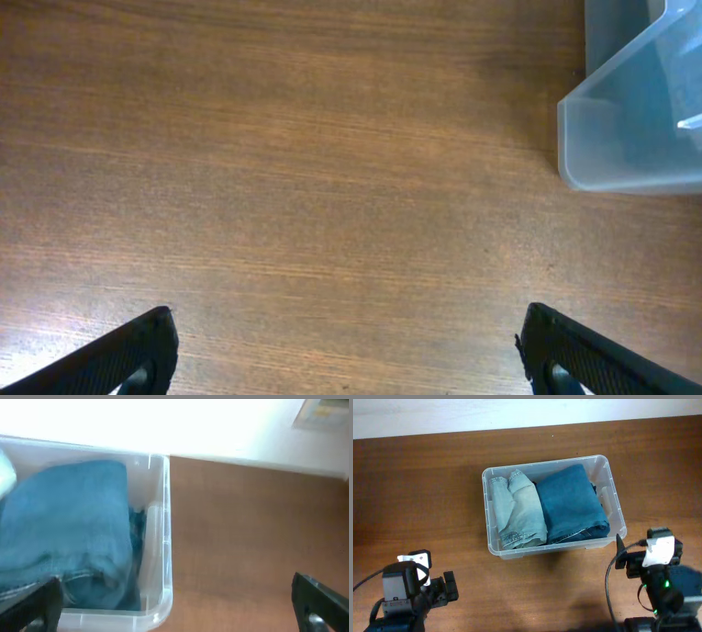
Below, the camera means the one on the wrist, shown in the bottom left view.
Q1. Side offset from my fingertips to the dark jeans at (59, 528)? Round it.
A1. 0.12 m left

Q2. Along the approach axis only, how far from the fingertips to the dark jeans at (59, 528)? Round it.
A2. 0.14 m

